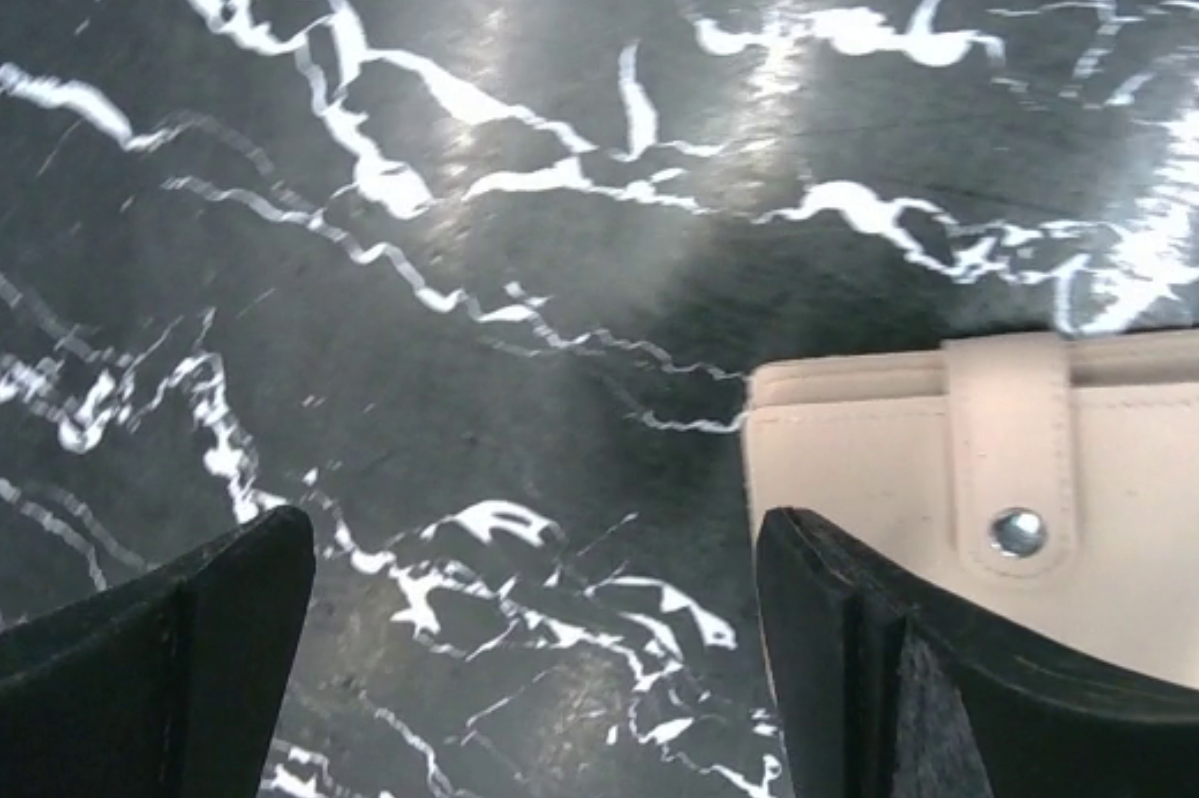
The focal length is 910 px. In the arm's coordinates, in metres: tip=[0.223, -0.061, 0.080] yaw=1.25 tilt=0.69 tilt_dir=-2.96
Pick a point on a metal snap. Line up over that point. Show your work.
Metal snap: at (1020, 533)
Spot straight below the gripper: (654, 411)
Error right in the picture ≈ 0.079 m
Error up in the picture ≈ -0.011 m
Picture right, in the arm's axes = (cos(yaw), sin(yaw)) = (cos(1.25), sin(1.25)) = (0.315, 0.949)
Picture up, in the arm's axes = (-sin(yaw), cos(yaw)) = (-0.949, 0.315)
Move = error right * picture right + error up * picture up = 0.079 * (0.315, 0.949) + (-0.011) * (-0.949, 0.315) = (0.035, 0.072) m
Goal = tip + move = (0.223, -0.061) + (0.035, 0.072) = (0.258, 0.011) m
Length of the move = sqrt(0.035^2 + 0.072^2) = 0.080 m
Lined up already (within 0.02 m)? 0.080 >= 0.02, so no
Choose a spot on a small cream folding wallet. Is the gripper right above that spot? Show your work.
Small cream folding wallet: at (1112, 492)
Spot straight below the gripper: (654, 411)
Error right in the picture ≈ 0.094 m
Error up in the picture ≈ -0.001 m
Picture right, in the arm's axes = (cos(yaw), sin(yaw)) = (cos(1.25), sin(1.25)) = (0.315, 0.949)
Picture up, in the arm's axes = (-sin(yaw), cos(yaw)) = (-0.949, 0.315)
Move = error right * picture right + error up * picture up = 0.094 * (0.315, 0.949) + (-0.001) * (-0.949, 0.315) = (0.031, 0.089) m
Goal = tip + move = (0.223, -0.061) + (0.031, 0.089) = (0.254, 0.028) m
Length of the move = sqrt(0.031^2 + 0.089^2) = 0.094 m
Lined up (within 0.02 m)? 0.094 >= 0.02, so no
